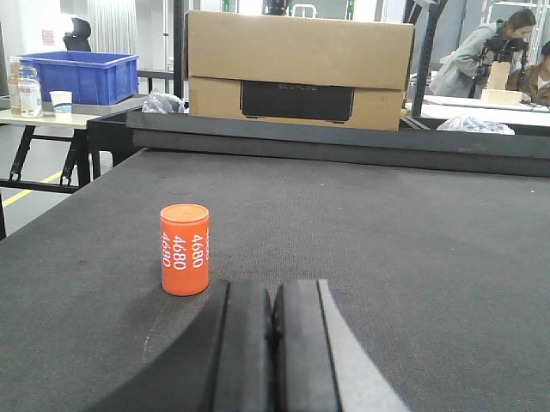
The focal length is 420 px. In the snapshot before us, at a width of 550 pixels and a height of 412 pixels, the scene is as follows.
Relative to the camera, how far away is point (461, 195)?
76.6 cm

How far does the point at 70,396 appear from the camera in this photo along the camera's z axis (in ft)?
0.986

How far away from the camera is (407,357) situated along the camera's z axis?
356 millimetres

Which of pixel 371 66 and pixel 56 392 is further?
pixel 371 66

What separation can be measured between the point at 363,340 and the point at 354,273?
11.5 cm

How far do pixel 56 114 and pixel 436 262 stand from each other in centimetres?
137.4

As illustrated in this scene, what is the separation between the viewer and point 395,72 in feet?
2.954

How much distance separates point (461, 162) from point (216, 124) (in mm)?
536

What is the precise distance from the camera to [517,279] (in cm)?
49.2

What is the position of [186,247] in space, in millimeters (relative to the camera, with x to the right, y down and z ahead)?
(-74, 56, 401)

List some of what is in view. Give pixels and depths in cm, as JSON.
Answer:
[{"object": "large cardboard box", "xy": [297, 68], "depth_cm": 90.0}, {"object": "blue crate", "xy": [82, 75], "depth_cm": 152.2}, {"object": "orange cylinder", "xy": [185, 250], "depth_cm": 40.2}]

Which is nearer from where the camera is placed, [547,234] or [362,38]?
[547,234]

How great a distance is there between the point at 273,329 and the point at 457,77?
3.464 meters

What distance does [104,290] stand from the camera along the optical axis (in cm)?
42.5

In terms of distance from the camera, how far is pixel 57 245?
51.7 centimetres

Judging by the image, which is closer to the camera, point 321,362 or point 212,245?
point 321,362

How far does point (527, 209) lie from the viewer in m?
0.715

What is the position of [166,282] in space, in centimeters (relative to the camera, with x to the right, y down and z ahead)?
(-9.7, 9.3, 41.9)
